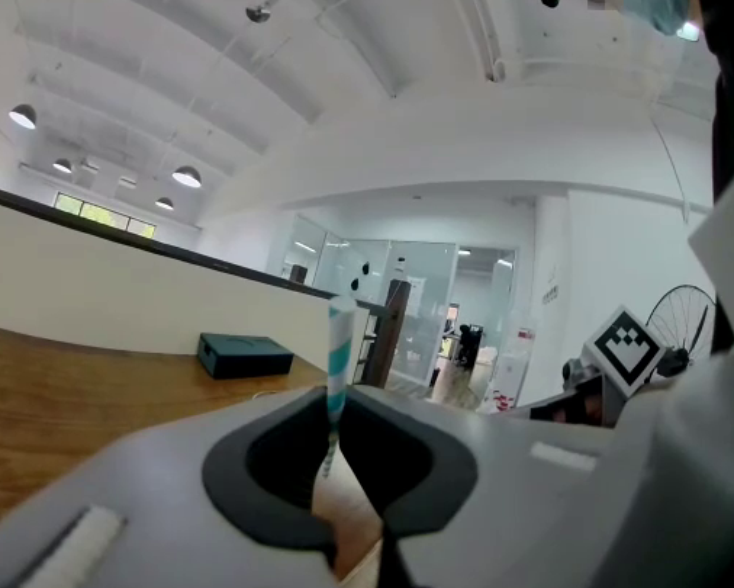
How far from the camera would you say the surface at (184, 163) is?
3.38 m.
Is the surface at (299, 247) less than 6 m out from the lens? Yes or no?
Yes.
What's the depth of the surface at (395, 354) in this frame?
3.84 m.
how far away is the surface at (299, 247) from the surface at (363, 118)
2.53 m.
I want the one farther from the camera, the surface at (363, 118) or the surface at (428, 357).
The surface at (428, 357).
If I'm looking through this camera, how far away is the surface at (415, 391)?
3.07 m.
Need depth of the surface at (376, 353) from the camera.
1.73 m.
